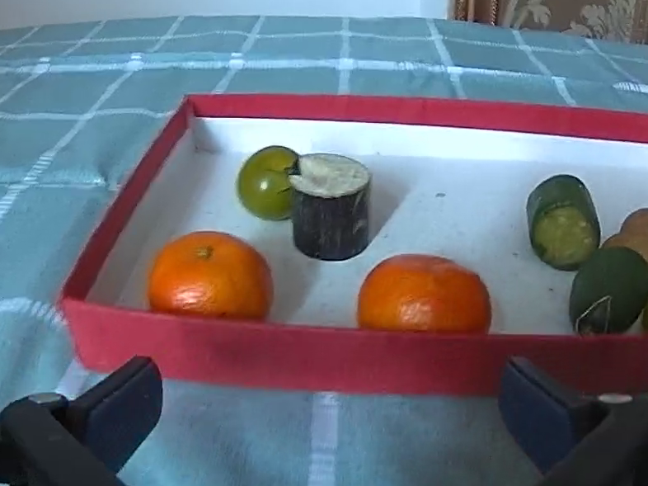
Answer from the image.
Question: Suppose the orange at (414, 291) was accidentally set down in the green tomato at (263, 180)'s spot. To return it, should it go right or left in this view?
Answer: Right

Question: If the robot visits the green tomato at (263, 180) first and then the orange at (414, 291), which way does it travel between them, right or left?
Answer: Right

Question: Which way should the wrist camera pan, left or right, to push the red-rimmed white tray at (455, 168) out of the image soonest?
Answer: Left

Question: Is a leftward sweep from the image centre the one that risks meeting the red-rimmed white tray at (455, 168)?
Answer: No

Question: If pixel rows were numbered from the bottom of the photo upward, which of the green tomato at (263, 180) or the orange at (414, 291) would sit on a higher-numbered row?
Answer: The green tomato

